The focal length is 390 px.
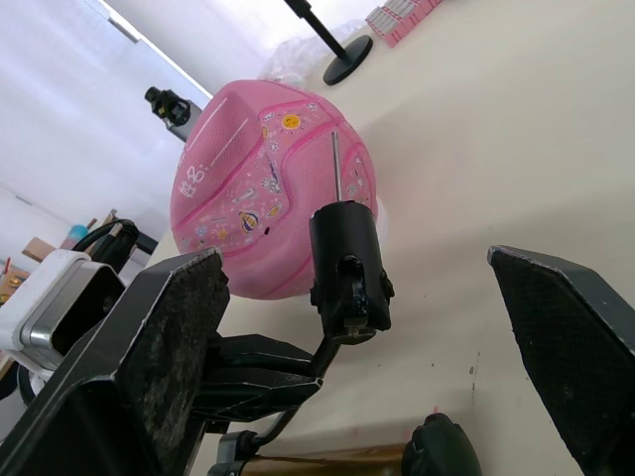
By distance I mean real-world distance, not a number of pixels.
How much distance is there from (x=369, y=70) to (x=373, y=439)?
18.68 inches

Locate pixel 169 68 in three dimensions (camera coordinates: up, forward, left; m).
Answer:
(0.435, 1.004, 0.387)

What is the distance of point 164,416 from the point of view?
0.065 meters

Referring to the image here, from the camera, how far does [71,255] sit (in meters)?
0.176

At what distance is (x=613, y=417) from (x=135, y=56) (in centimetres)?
119.5

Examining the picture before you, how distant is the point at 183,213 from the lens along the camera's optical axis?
324mm

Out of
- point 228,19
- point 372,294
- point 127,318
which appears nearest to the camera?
point 127,318

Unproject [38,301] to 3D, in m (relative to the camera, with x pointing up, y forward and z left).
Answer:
(-0.027, 0.159, 0.115)

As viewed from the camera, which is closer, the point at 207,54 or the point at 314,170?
the point at 314,170

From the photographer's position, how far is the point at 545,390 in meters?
0.079

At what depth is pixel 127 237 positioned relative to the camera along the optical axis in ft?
0.674

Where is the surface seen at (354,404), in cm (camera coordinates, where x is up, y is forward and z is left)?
(-10.3, 23.8, -2.2)

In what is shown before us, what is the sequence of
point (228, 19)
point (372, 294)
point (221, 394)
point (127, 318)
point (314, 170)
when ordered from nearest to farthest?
point (127, 318)
point (372, 294)
point (221, 394)
point (314, 170)
point (228, 19)

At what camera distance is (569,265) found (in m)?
0.077

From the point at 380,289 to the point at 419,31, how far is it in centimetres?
49.5

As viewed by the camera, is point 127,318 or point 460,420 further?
point 460,420

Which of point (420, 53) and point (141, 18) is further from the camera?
point (141, 18)

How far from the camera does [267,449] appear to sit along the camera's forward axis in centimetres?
27.0

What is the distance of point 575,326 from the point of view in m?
0.068

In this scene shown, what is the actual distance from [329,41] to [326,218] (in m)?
0.570

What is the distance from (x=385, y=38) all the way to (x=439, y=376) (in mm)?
470

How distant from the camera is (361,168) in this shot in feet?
0.883

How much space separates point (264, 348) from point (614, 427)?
138mm
